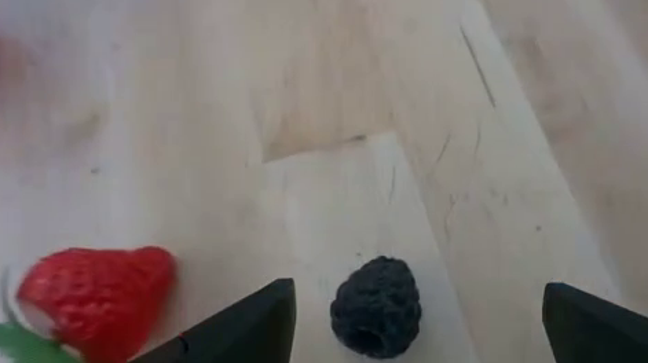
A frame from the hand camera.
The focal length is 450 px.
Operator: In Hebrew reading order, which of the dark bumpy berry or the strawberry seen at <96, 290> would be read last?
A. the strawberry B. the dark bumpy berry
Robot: A
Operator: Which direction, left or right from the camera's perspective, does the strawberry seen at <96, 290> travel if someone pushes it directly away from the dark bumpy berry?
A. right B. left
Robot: B
